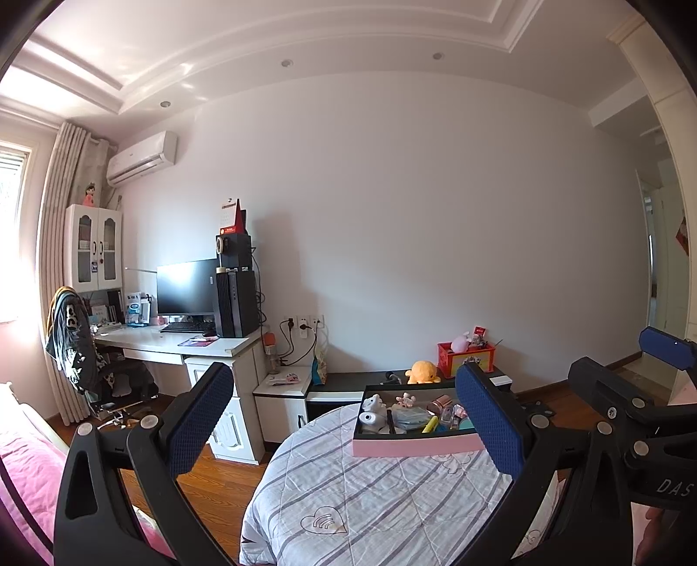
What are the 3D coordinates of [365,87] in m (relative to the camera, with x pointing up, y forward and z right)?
(1.508, 1.618, 0.175)

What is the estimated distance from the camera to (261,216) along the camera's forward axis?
1706 millimetres

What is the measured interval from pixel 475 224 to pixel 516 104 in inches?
50.74

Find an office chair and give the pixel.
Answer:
(87, 361)

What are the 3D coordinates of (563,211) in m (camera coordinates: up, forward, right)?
(0.601, 1.549, 1.782)

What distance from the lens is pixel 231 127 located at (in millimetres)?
1699

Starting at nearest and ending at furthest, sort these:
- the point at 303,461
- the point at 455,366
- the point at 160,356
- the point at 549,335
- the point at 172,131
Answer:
the point at 303,461, the point at 160,356, the point at 455,366, the point at 549,335, the point at 172,131

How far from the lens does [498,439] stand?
0.223 feet

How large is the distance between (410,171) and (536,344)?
1574 millimetres

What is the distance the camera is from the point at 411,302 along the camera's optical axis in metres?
1.662

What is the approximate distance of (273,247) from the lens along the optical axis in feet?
5.596

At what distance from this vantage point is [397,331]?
1.675 metres

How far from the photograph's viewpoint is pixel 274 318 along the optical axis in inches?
67.94

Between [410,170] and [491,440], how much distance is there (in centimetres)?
181.1

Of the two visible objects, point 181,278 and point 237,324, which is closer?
point 237,324

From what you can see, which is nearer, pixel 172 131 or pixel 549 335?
pixel 549 335

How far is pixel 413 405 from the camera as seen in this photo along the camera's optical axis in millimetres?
642

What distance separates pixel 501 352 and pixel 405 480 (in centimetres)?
162.0
